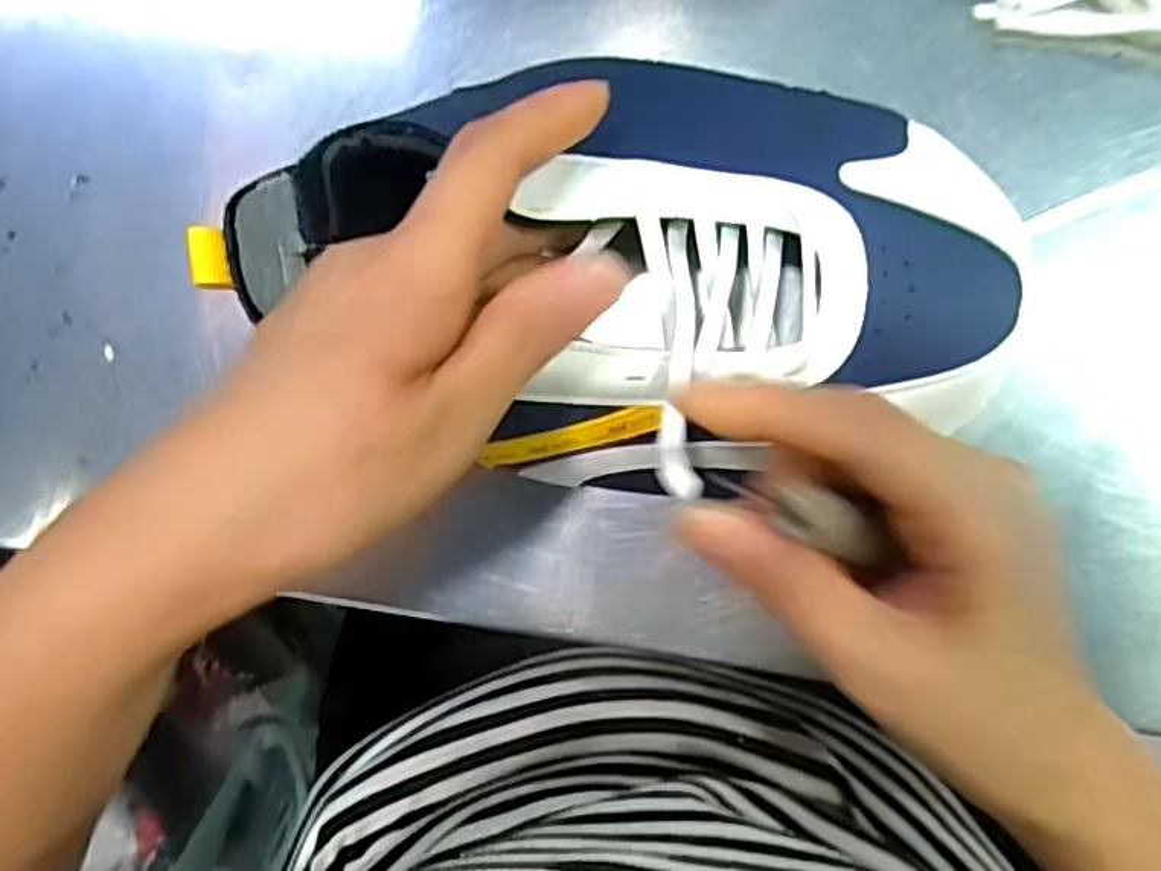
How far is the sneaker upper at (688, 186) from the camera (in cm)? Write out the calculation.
Endpoints: (187, 232), (1026, 312)
True size ≈ 26.1 cm
Size in the image = √((1026 - 187)² + (312 - 232)²) = 843 px
Focal length ≈ 870 px
Distance = focal length × true size / size in the image = 870 × 26.1 / 843 = 26.9 cm
